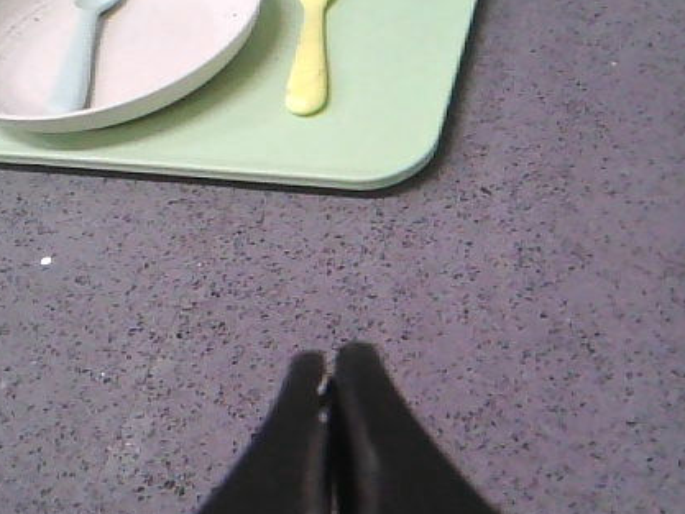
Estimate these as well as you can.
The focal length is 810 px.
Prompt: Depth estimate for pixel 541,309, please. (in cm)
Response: 32.5 centimetres

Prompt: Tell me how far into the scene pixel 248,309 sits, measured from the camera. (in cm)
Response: 34.7 centimetres

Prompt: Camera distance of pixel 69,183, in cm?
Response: 42.1 centimetres

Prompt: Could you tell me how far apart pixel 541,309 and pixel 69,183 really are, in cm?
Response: 24.8 centimetres

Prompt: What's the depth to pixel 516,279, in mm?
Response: 335 millimetres

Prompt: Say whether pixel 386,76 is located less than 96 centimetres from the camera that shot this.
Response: yes

